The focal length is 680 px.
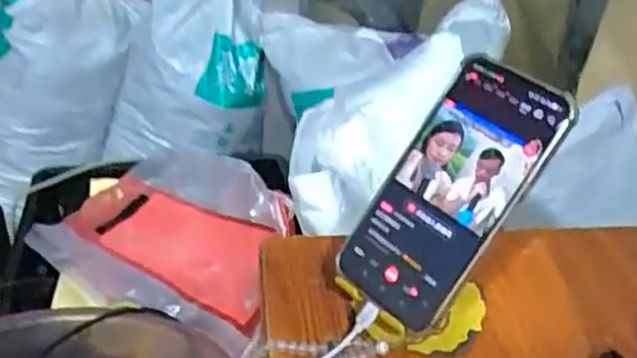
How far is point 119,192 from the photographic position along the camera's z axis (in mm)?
1026

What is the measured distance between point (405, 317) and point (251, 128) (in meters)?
0.770

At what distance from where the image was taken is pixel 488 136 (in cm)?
41.6

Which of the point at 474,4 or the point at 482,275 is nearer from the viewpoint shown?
the point at 482,275

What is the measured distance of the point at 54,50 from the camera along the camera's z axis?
1.189m

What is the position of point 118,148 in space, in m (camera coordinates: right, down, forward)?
(-0.373, -0.056, 1.272)

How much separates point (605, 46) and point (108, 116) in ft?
2.781

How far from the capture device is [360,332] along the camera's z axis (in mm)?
438

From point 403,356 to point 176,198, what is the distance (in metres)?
0.645

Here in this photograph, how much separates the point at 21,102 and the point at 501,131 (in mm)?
1037

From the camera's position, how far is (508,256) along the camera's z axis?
1.687 feet

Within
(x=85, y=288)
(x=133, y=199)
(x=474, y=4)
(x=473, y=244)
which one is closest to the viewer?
(x=473, y=244)

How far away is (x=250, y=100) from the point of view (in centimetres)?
113.0

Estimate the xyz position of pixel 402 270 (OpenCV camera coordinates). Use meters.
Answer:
(0.053, 0.057, 0.427)

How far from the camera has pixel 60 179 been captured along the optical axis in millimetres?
1061

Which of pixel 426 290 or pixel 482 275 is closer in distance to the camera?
pixel 426 290

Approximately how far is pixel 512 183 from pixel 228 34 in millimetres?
806

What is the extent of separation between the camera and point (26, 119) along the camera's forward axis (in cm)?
122.0

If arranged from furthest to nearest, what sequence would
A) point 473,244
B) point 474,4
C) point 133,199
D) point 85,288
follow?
1. point 474,4
2. point 133,199
3. point 85,288
4. point 473,244

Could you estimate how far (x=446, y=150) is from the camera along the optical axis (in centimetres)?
43.1

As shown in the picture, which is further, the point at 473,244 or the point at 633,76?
the point at 633,76

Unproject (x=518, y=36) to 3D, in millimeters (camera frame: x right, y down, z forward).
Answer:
(356, -254, 1212)

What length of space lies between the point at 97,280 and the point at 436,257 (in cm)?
63.2
